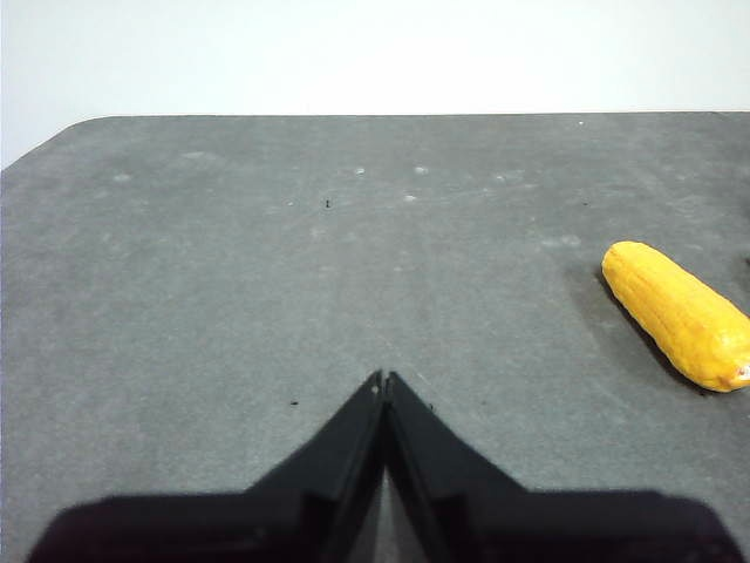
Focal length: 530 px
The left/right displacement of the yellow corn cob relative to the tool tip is 16.2 centimeters right.
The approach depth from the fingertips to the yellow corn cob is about 15.4 centimeters.
